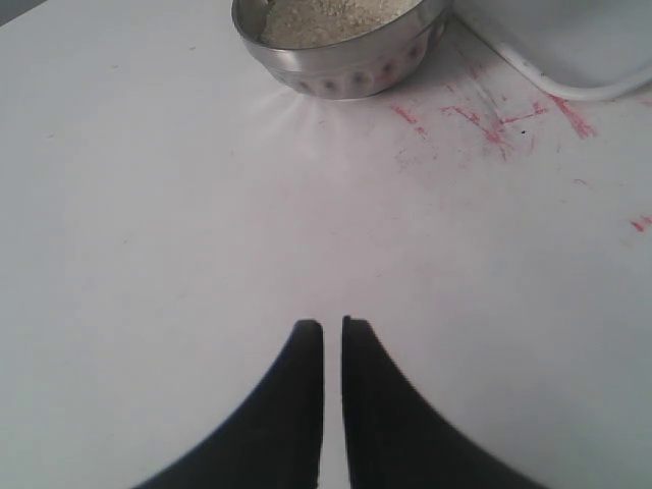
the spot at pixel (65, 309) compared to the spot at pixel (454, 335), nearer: the spot at pixel (454, 335)
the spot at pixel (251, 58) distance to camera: 49.7 centimeters
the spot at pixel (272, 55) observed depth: 34.4 centimeters
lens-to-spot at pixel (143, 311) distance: 35.6 centimeters
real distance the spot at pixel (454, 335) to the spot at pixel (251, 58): 34.2 centimeters
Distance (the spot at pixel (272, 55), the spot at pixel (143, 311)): 20.0 centimeters
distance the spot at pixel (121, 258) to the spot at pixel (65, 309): 5.3 centimeters
